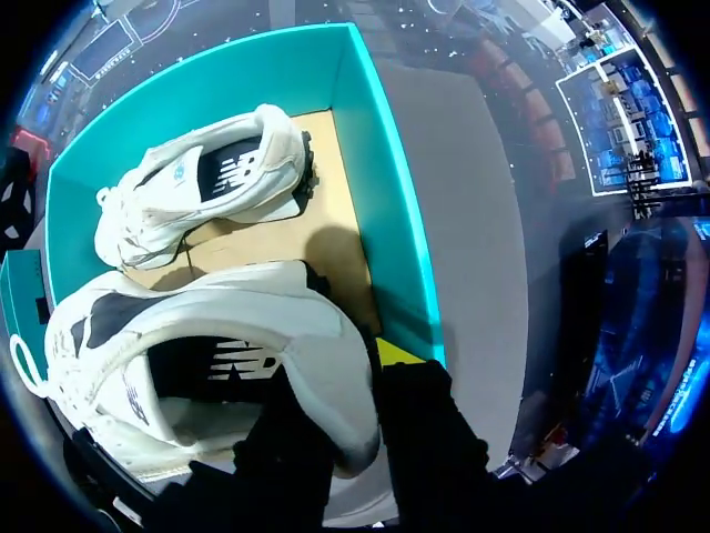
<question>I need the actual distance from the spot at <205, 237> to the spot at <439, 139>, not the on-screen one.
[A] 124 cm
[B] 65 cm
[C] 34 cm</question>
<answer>C</answer>
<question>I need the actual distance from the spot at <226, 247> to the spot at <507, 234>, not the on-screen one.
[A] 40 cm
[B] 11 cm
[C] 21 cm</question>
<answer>A</answer>
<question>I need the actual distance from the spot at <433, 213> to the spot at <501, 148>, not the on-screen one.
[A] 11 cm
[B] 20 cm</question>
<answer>B</answer>
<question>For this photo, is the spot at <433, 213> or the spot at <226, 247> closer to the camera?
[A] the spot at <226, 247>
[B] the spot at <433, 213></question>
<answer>A</answer>
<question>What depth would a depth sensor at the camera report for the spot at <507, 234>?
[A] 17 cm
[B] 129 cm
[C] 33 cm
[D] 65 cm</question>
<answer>C</answer>
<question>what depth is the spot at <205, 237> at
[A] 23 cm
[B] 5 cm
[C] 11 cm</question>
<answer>A</answer>
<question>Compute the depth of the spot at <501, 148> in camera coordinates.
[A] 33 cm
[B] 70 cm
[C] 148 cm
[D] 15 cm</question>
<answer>A</answer>
